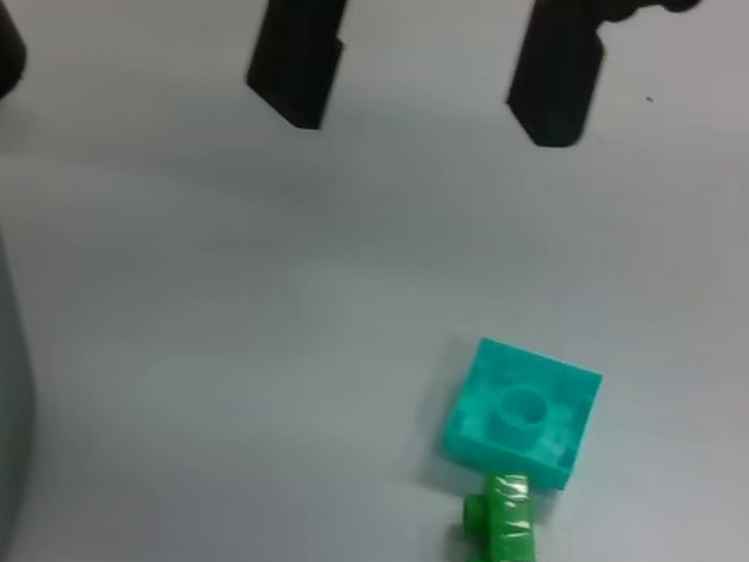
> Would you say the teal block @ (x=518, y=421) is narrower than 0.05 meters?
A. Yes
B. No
A
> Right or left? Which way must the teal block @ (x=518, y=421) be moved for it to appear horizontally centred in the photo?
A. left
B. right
A
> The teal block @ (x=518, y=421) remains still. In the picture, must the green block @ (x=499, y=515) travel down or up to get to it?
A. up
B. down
A
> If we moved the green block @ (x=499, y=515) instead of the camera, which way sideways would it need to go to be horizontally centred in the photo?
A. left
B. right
A
